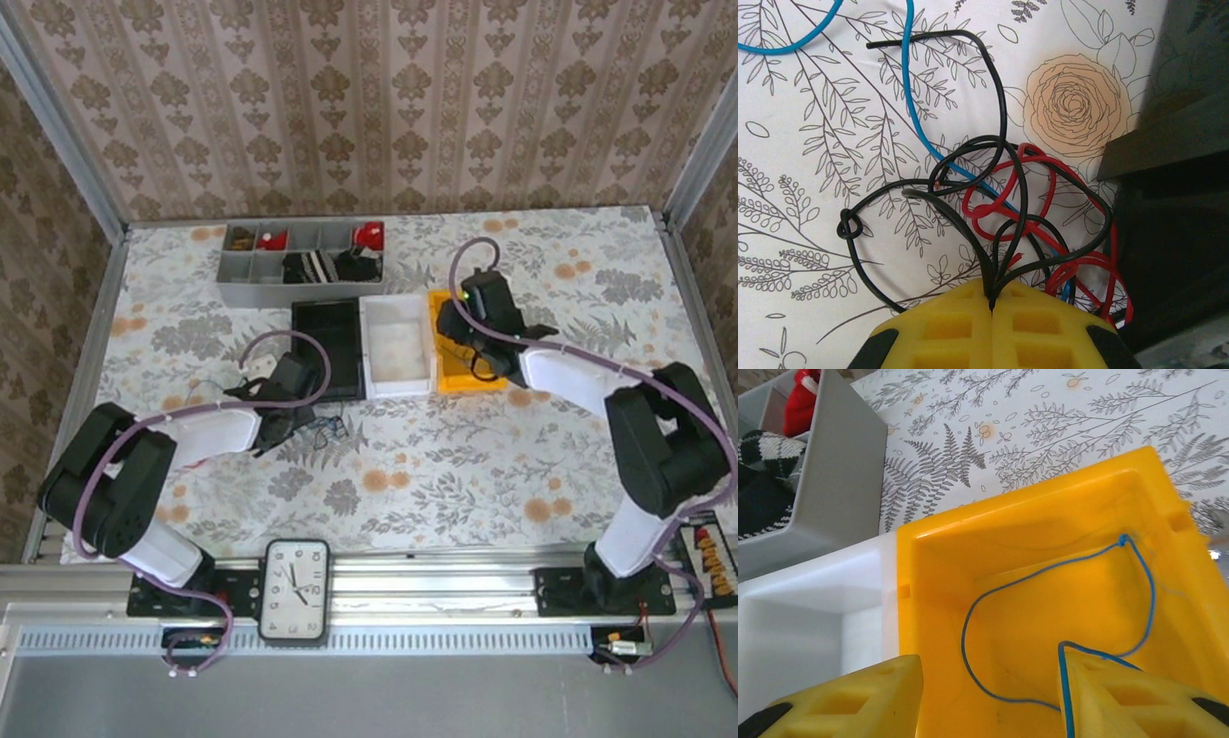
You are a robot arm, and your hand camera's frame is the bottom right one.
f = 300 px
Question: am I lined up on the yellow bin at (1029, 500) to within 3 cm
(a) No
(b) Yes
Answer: a

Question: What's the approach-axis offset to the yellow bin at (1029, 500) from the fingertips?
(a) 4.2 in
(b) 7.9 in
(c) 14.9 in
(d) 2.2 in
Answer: d

